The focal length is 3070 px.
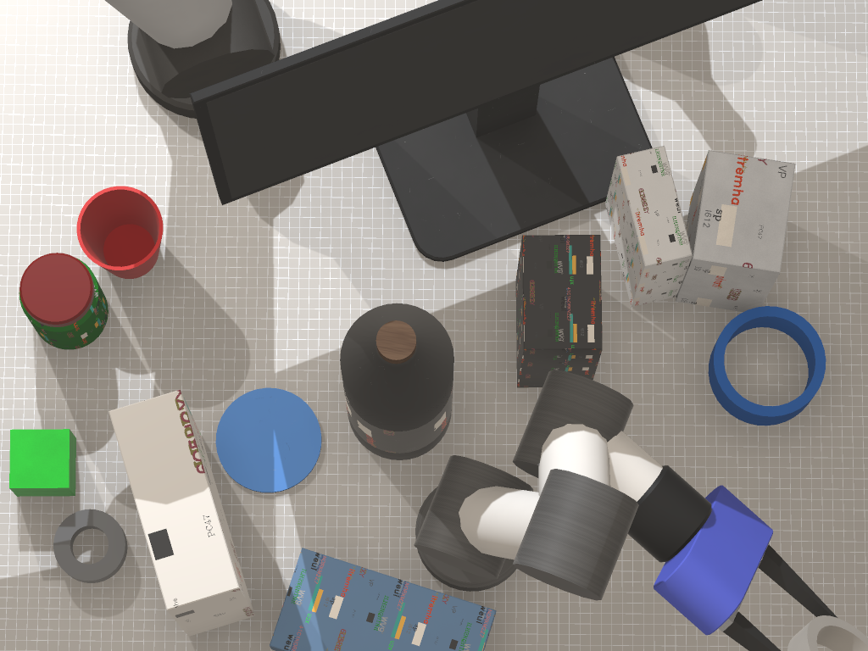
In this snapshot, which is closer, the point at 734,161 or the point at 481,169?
the point at 734,161

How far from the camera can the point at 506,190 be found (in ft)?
8.584

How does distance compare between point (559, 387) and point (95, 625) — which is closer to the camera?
point (559, 387)

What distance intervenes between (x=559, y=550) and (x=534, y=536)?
0.026 m

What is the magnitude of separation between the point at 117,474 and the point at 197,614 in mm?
202

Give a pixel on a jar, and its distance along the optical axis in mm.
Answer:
(63, 301), 2499 mm

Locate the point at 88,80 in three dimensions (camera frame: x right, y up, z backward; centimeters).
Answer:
(-29.8, 21.1, -264.4)

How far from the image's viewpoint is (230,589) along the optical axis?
2.340 meters

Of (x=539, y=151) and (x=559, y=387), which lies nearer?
(x=559, y=387)

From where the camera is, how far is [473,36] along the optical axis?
2274 millimetres

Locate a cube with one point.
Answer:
(42, 462)

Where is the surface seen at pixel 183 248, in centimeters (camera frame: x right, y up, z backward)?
(-21.4, 6.5, -261.6)

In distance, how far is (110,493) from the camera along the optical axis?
8.452ft

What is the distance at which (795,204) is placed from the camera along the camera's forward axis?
2625 mm

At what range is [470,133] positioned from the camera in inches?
103.39

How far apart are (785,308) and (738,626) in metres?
0.317

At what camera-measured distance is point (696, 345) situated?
8.535ft

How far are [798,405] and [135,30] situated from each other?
645mm

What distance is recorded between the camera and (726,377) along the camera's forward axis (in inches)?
100.30
